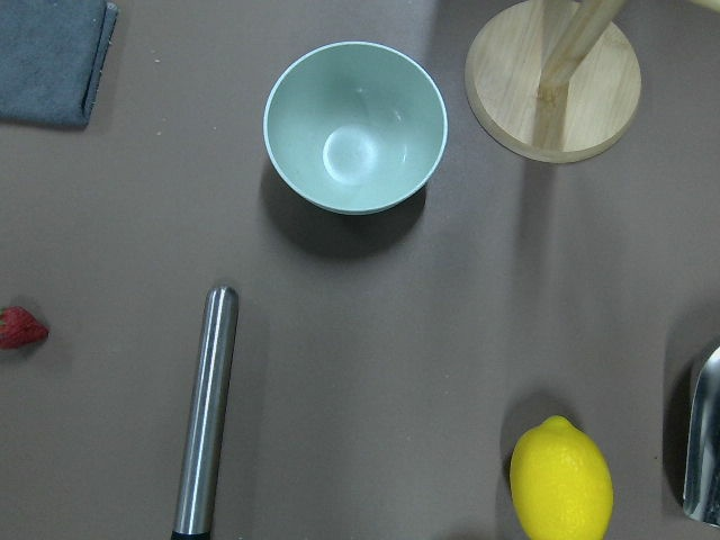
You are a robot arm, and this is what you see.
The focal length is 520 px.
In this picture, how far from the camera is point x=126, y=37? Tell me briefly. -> 45.3cm, roughly.
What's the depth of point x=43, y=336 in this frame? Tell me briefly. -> Around 39.6cm.
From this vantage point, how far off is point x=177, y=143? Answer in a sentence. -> The depth is 43.4cm.
